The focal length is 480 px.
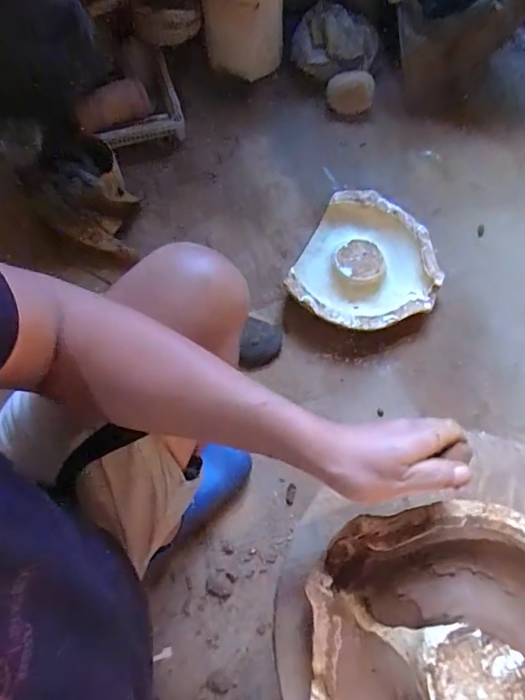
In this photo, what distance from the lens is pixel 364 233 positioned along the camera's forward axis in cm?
96.9

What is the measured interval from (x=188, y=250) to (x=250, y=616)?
0.578m

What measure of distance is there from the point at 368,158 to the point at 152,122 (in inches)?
19.49

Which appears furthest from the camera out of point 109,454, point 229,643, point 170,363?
point 229,643

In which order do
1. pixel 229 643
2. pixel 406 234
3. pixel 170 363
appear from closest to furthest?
pixel 170 363, pixel 229 643, pixel 406 234

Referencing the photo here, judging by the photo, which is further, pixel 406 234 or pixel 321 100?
pixel 321 100

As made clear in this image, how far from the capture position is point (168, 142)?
1.121m

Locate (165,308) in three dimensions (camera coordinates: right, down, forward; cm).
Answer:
(-9.1, -3.9, 45.2)

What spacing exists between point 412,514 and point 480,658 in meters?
0.125

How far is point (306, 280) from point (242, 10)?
0.636 meters

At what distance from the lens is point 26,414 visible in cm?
51.3

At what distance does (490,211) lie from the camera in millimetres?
1042

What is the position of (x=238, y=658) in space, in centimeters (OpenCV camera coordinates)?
(-3.5, 45.7, 71.4)

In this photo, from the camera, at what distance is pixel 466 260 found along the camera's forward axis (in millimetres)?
1000

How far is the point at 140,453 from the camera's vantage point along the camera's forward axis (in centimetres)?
43.9

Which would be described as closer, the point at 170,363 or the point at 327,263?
the point at 170,363

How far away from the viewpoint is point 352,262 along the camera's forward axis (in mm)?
914

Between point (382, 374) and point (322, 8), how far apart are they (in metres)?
0.929

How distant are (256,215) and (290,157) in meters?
0.186

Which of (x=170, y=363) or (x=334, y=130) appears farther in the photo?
(x=334, y=130)

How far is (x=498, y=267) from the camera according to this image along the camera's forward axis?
3.242ft

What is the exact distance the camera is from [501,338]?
92.6 centimetres

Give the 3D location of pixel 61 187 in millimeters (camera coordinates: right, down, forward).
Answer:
(-386, -313, 927)
